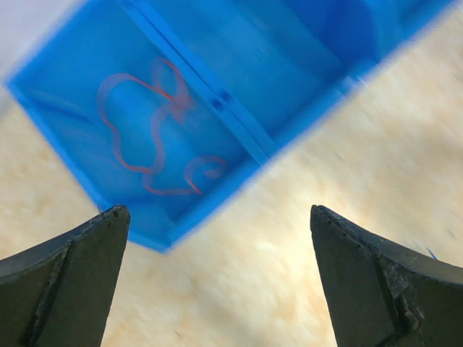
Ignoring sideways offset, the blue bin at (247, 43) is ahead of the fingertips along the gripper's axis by 28.7 cm.
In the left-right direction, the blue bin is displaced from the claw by 3.4 cm to the right.
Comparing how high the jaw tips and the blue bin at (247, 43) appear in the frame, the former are lower.
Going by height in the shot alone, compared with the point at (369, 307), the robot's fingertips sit higher.
